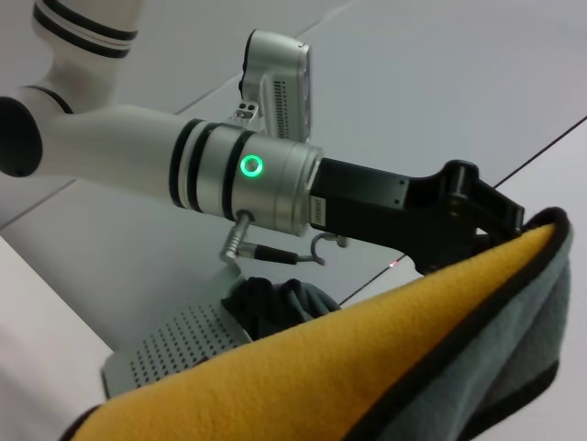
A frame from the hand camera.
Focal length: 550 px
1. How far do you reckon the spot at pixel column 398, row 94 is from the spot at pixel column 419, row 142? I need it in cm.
The distance is about 8.6 cm.
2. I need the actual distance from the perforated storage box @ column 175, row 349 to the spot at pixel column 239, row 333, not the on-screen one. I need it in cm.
~7.9 cm
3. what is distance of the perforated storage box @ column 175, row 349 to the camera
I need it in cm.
58.2 cm.
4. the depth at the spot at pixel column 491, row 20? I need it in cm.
Roughly 79.0 cm from the viewpoint.
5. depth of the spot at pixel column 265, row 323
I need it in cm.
About 56.3 cm from the camera.
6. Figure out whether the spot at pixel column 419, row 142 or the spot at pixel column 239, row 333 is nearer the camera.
I'd say the spot at pixel column 239, row 333.
